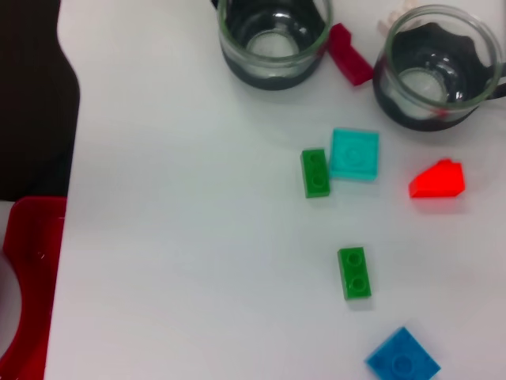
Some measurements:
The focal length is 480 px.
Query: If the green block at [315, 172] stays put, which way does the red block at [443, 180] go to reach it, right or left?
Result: left
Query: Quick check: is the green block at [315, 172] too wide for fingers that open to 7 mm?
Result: yes
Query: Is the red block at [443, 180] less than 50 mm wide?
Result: yes
